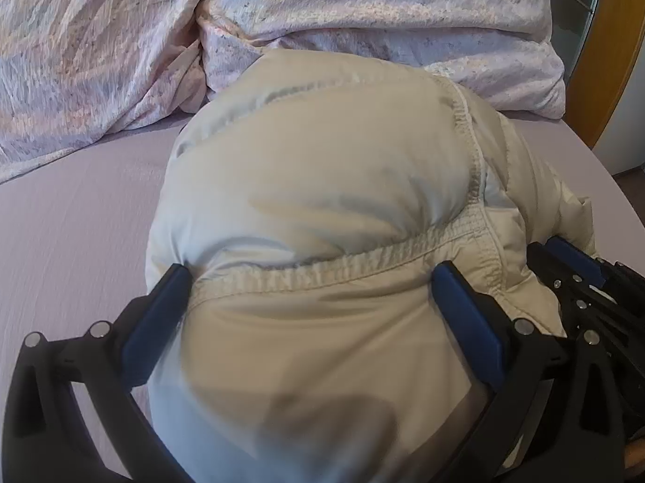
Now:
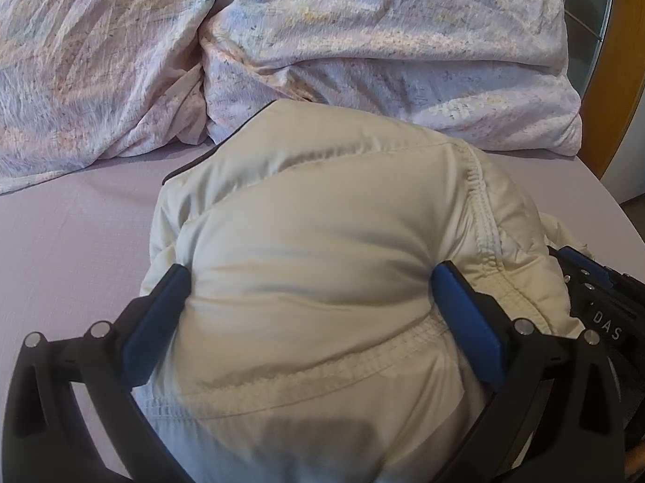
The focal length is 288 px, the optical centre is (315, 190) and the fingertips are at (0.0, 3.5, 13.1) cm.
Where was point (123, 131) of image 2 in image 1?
[130, 105]
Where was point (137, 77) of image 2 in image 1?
[141, 55]
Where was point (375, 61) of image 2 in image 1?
[359, 30]
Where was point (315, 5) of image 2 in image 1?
out of view
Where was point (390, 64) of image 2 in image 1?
[373, 32]
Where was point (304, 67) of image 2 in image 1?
[294, 38]
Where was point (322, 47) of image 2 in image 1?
[309, 20]
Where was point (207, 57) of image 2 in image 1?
[205, 33]
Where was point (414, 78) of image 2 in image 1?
[396, 45]
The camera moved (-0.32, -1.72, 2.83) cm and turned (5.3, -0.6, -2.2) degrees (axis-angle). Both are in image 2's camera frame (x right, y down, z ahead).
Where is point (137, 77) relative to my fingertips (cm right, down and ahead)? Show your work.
Same point in image 1: (141, 55)
Lens distortion: too large to triangulate
Depth ≈ 23.0 cm
Right of the camera ≈ -17.7 cm
Down from the camera ≈ -11.2 cm
From the fingertips = (right, down, depth) - fingertips = (-17.7, -11.2, 23.0) - (0.0, 3.5, 13.1) = (-17.7, -14.7, 9.9) cm
Between the fingers? no
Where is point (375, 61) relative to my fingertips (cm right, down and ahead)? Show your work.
Same point in image 1: (359, 30)
Lens distortion: too large to triangulate
Depth ≈ 26.5 cm
Right of the camera ≈ 6.1 cm
Down from the camera ≈ -13.0 cm
From the fingertips = (right, down, depth) - fingertips = (6.1, -13.0, 26.5) - (0.0, 3.5, 13.1) = (6.1, -16.5, 13.4) cm
Between the fingers? no
